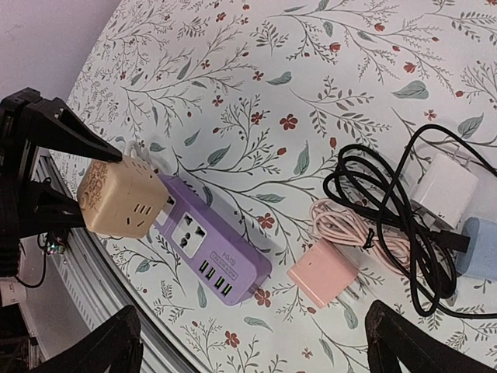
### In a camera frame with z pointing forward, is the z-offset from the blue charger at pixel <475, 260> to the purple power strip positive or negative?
Positive.

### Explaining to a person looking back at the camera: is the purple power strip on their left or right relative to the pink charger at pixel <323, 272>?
Right.

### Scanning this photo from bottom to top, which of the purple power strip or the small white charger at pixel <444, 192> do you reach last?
The small white charger.

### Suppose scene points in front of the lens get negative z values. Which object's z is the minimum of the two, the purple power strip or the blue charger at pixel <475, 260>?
The purple power strip.

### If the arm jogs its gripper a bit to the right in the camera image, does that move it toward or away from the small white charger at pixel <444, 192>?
Toward.

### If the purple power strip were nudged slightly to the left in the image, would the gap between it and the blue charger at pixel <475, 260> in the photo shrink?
No.

